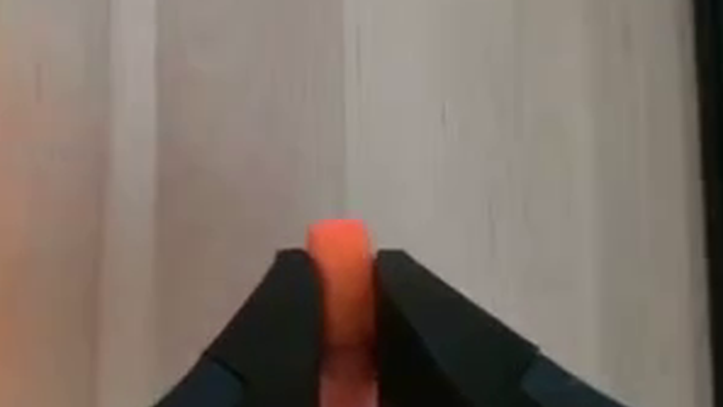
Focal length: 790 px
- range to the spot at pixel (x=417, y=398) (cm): 8
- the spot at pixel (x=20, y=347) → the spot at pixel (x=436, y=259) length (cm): 10
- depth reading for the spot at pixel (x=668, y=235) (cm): 22
